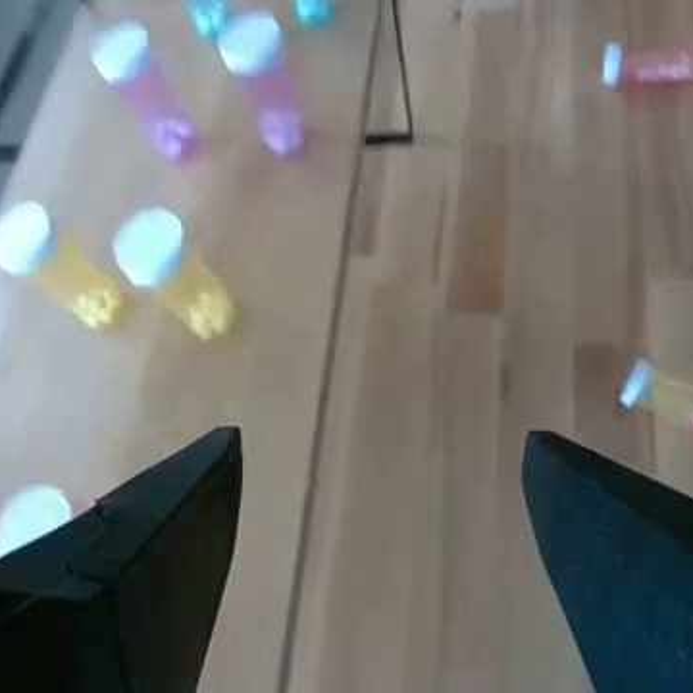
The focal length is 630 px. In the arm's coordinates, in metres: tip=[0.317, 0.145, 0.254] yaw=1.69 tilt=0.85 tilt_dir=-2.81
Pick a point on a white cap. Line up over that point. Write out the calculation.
White cap: at (149, 243)
Spot straight below the gripper: (476, 602)
Gap right in the picture ≈ -0.093 m
Gap up in the picture ≈ 0.102 m
Picture right, in the arm's axes = (cos(yaw), sin(yaw)) = (cos(1.69), sin(1.69)) = (-0.119, 0.993)
Picture up, in the arm's axes = (-sin(yaw), cos(yaw)) = (-0.993, -0.119)
Move = gap right × picture right + gap up × picture up = -0.093 × (-0.119, 0.993) + 0.102 × (-0.993, -0.119) = (-0.090, -0.104) m
Target = tip + move = (0.317, 0.145) + (-0.090, -0.104) = (0.227, 0.041) m
Length of the move = √((-0.090)² + (-0.104)²) = 0.138 m
Lined up already (within 0.02 m)? 0.138 ≥ 0.02, so no
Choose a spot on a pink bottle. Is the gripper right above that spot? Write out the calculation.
Pink bottle: at (124, 58)
Spot straight below the gripper: (476, 602)
Gap right in the picture ≈ -0.120 m
Gap up in the picture ≈ 0.208 m
Picture right, in the arm's axes = (cos(yaw), sin(yaw)) = (cos(1.69), sin(1.69)) = (-0.119, 0.993)
Picture up, in the arm's axes = (-sin(yaw), cos(yaw)) = (-0.993, -0.119)
Move = gap right × picture right + gap up × picture up = -0.120 × (-0.119, 0.993) + 0.208 × (-0.993, -0.119) = (-0.192, -0.144) m
Target = tip + move = (0.317, 0.145) + (-0.192, -0.144) = (0.125, 0.001) m
Length of the move = √((-0.192)² + (-0.144)²) = 0.240 m
Lined up (within 0.02 m)? 0.240 ≥ 0.02, so no
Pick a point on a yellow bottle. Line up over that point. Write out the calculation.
Yellow bottle: at (37, 253)
Spot straight below the gripper: (476, 602)
Gap right in the picture ≈ -0.140 m
Gap up in the picture ≈ 0.107 m
Picture right, in the arm's axes = (cos(yaw), sin(yaw)) = (cos(1.69), sin(1.69)) = (-0.119, 0.993)
Picture up, in the arm's axes = (-sin(yaw), cos(yaw)) = (-0.993, -0.119)
Move = gap right × picture right + gap up × picture up = -0.140 × (-0.119, 0.993) + 0.107 × (-0.993, -0.119) = (-0.090, -0.152) m
Target = tip + move = (0.317, 0.145) + (-0.090, -0.152) = (0.227, -0.007) m
Length of the move = √((-0.090)² + (-0.152)²) = 0.177 m
Lined up already (within 0.02 m)? 0.177 ≥ 0.02, so no
